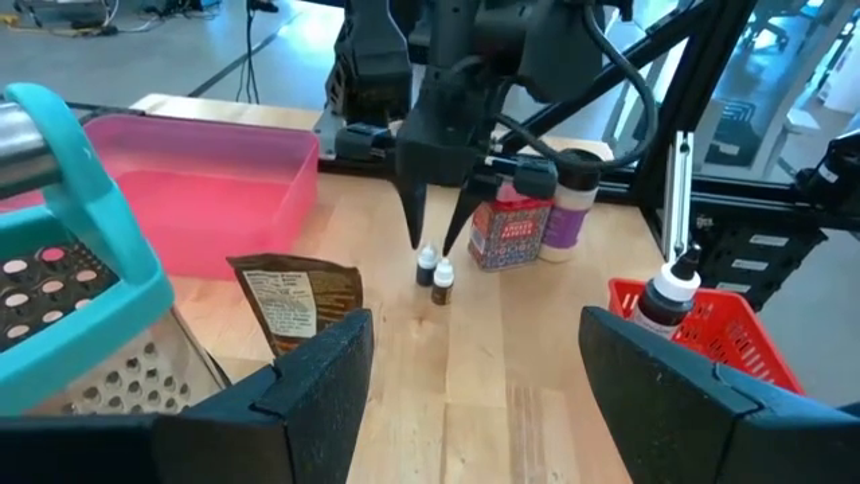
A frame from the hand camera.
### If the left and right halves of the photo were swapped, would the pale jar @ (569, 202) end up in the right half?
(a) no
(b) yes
a

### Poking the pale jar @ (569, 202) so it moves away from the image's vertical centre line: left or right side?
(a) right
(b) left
b

